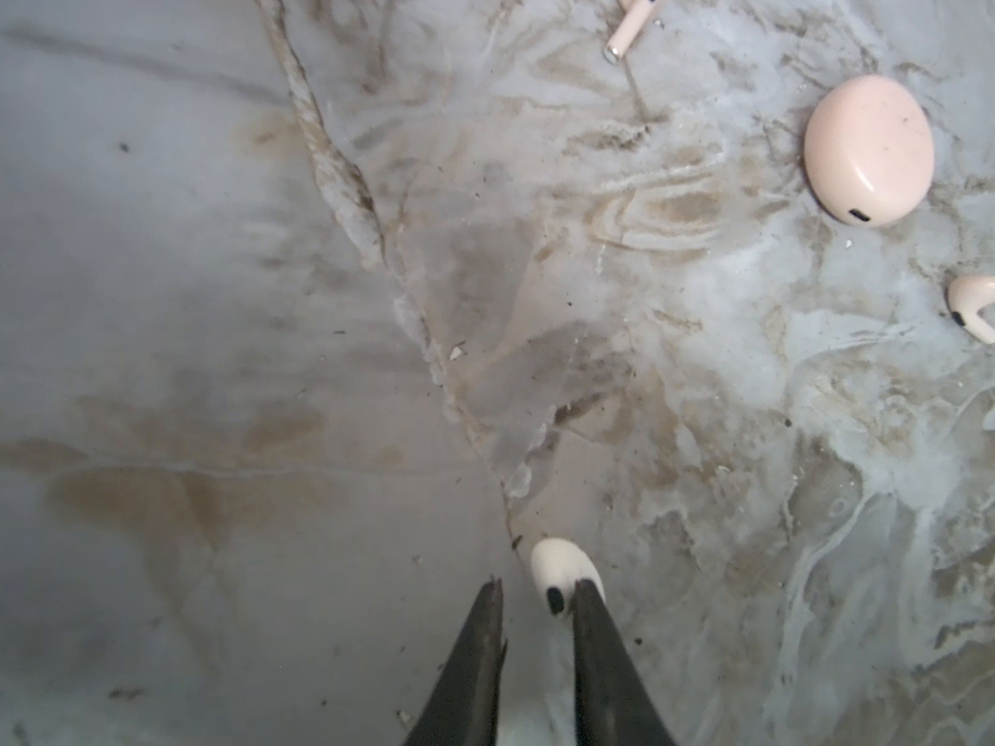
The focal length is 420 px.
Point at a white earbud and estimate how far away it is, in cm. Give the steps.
Pixel: (975, 292)
Opposite edges: (969, 333), (980, 275)
Size in pixels = √((980 − 969)² + (333 − 275)²) = 59 px
Physical size ≈ 2.3 cm
Distance = focal length × physical size / size in pixels = 420 × 2.3 / 59 = 16.4 cm
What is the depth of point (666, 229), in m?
0.136
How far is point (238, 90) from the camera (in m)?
0.101
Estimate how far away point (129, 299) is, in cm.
9.0
